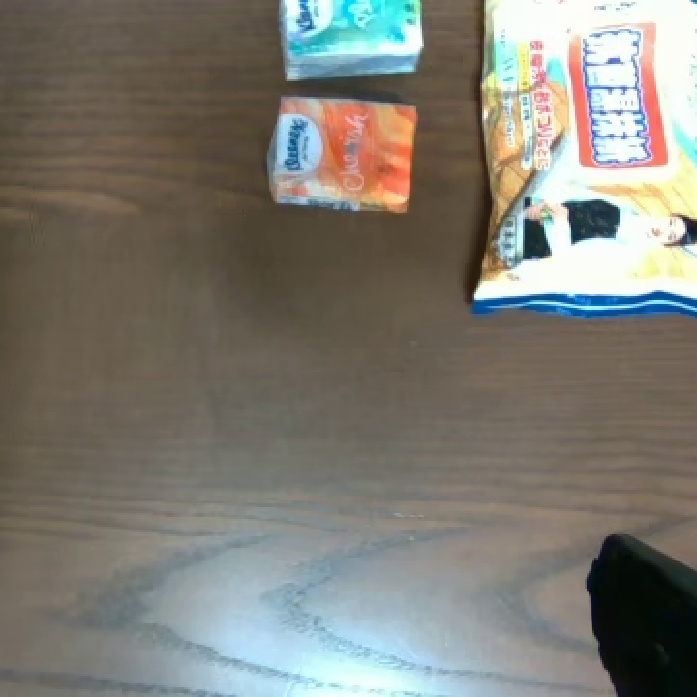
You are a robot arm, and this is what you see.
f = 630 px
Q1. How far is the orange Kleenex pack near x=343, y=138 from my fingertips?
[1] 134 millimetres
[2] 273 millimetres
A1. [2]

